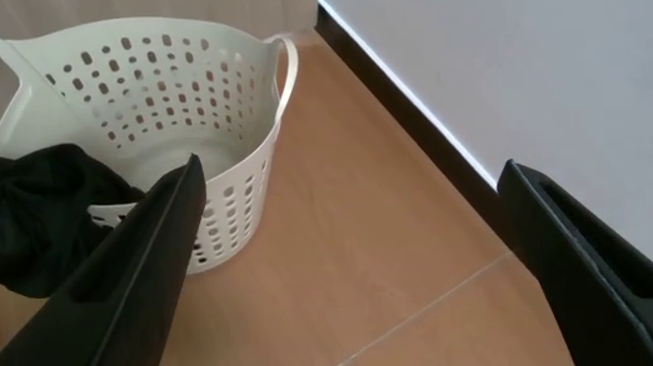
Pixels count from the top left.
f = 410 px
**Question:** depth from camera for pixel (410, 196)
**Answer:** It's roughly 87.6 centimeters from the lens.

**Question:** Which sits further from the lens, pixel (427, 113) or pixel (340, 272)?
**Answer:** It would be pixel (427, 113).

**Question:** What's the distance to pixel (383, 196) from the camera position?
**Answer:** The depth is 87.2 centimeters.

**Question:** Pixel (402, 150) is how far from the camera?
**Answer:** Approximately 94.6 centimeters.

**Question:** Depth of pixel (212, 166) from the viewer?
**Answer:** Maybe 85.8 centimeters.

